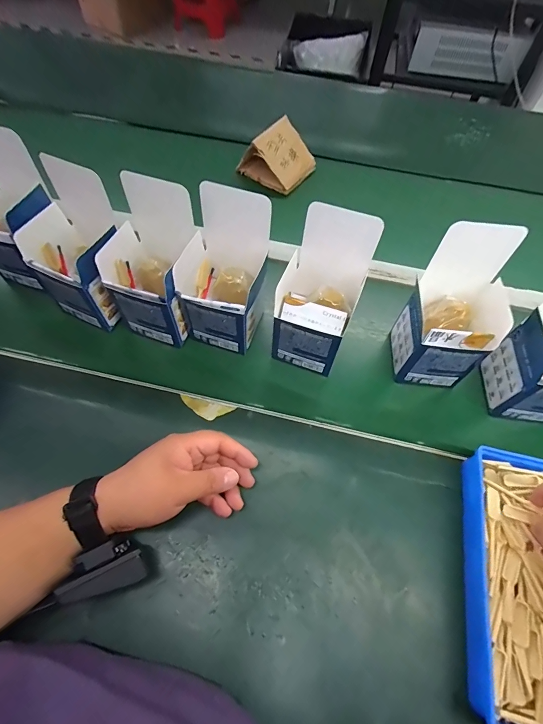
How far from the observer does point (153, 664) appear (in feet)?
0.994

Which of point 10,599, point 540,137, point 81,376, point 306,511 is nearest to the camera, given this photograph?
point 10,599

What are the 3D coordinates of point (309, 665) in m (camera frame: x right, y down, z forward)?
(0.034, 0.273, 0.318)

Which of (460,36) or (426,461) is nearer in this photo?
(426,461)

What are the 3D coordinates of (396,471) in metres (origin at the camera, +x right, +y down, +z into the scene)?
(0.142, 0.125, 0.402)

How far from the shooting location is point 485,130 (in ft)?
2.535

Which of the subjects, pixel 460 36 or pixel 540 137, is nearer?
pixel 540 137

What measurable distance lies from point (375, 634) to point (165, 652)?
0.191m

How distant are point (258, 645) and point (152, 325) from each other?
362 millimetres

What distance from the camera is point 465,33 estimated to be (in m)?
1.577

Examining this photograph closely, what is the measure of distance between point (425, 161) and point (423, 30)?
1.513 m

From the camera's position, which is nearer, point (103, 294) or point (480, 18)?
point (103, 294)

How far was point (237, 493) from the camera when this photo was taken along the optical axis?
1.213 feet

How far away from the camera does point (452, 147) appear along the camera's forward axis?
0.734m

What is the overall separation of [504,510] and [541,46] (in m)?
2.130

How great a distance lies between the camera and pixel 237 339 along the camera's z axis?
456 mm

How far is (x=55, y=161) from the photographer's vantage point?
15.36 inches

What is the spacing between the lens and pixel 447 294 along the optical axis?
426 mm

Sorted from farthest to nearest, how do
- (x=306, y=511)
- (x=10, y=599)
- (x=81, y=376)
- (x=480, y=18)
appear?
(x=480, y=18)
(x=81, y=376)
(x=306, y=511)
(x=10, y=599)

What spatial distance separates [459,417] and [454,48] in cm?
201.4

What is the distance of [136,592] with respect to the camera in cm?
33.1

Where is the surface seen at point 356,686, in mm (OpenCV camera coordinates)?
(75, 284, 310)

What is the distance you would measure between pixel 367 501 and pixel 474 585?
0.117 m
